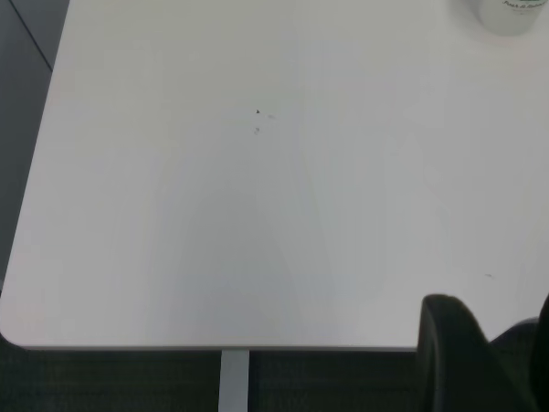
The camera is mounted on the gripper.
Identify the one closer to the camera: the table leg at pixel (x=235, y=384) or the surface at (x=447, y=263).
surface at (x=447, y=263)
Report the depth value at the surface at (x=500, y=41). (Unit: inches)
23.2
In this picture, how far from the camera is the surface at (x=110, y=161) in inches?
21.4
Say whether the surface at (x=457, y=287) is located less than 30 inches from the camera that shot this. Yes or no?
yes
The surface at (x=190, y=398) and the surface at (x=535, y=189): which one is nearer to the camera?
surface at (x=535, y=189)
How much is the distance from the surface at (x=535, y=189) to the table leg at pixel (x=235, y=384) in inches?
35.3
